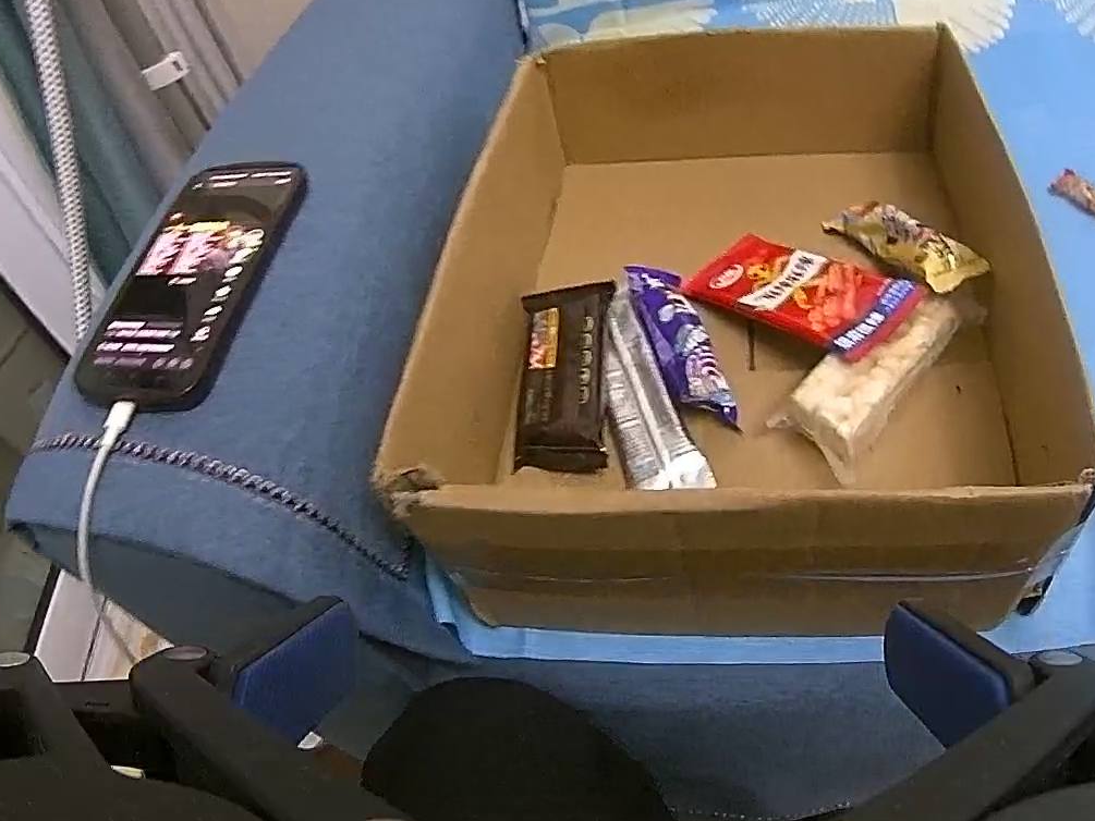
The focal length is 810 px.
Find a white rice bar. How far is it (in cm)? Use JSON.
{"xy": [875, 390], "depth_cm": 37.8}
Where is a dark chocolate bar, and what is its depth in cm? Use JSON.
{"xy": [564, 379], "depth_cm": 42.6}
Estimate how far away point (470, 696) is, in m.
0.386
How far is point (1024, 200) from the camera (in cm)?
33.8
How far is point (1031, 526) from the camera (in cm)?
27.1
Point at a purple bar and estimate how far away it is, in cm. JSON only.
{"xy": [684, 346], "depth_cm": 42.3}
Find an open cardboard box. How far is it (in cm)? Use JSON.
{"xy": [744, 542], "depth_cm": 29.9}
